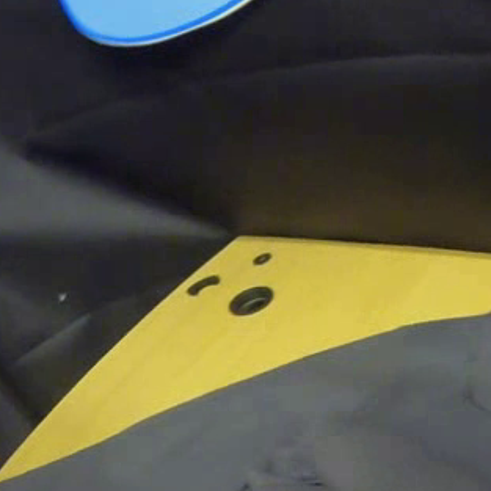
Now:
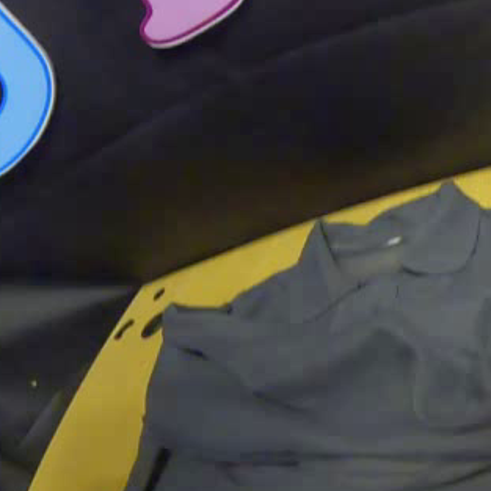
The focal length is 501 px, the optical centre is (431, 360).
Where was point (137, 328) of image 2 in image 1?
[223, 293]
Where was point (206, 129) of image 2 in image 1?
[473, 101]
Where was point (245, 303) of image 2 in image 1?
[422, 349]
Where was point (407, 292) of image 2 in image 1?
out of view
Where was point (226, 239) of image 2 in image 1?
[389, 233]
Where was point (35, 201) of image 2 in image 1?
[172, 93]
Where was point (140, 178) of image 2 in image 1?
[333, 120]
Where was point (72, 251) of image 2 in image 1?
[182, 171]
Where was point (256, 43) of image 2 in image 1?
out of view
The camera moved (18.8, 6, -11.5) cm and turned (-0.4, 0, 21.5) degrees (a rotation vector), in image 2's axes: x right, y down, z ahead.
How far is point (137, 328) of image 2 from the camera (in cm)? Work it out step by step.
Same point in image 1: (223, 293)
Lens distortion: too large to triangulate
Depth by eye ≈ 67.5 cm
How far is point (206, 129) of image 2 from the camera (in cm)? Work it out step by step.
Same point in image 1: (473, 101)
Lens distortion: too large to triangulate
Depth by eye ≈ 44.6 cm
